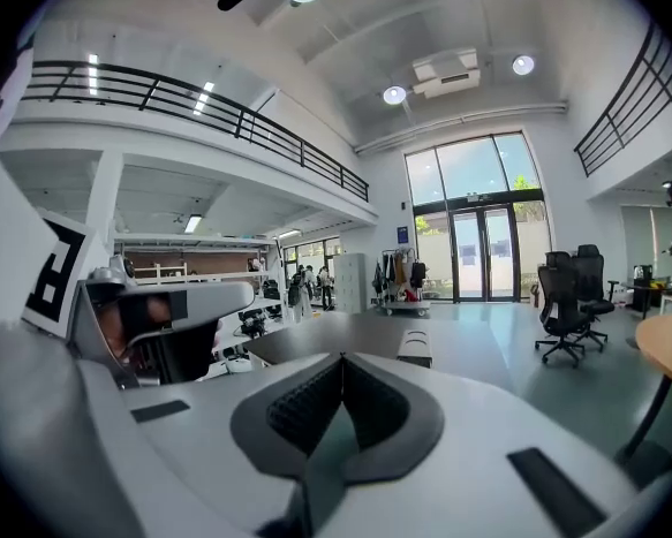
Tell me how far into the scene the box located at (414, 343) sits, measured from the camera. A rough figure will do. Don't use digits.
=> Sixty-six centimetres.
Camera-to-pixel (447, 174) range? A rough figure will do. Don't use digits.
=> Three hundred ninety-eight centimetres.
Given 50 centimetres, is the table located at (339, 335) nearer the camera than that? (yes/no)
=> No.
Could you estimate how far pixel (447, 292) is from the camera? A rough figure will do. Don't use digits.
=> Four hundred twenty-seven centimetres.
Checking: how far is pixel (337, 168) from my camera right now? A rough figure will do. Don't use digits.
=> Four hundred seven centimetres.
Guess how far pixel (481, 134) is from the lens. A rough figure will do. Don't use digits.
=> Three hundred fifteen centimetres.
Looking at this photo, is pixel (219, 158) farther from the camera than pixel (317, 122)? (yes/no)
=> No.
